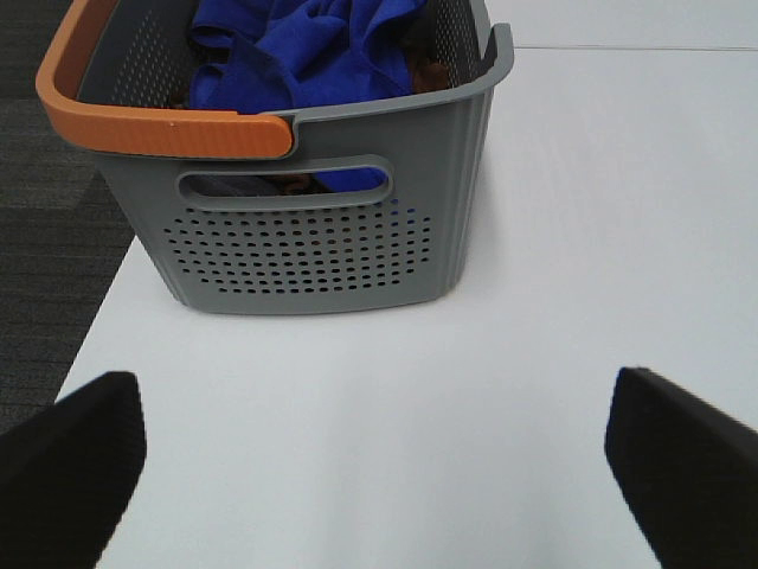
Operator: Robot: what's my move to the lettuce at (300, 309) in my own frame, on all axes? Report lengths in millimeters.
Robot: No lettuce in view
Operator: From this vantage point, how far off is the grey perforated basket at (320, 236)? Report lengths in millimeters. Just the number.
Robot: 370
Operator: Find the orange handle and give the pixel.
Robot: (154, 128)
